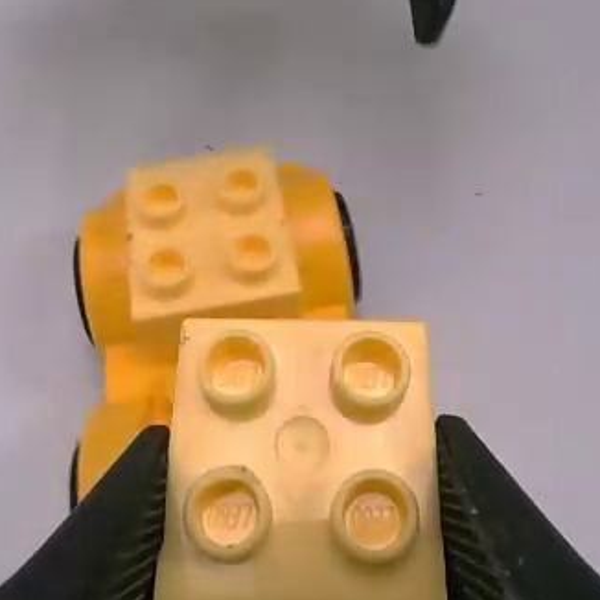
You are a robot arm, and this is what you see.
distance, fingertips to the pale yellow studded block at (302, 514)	15 mm.
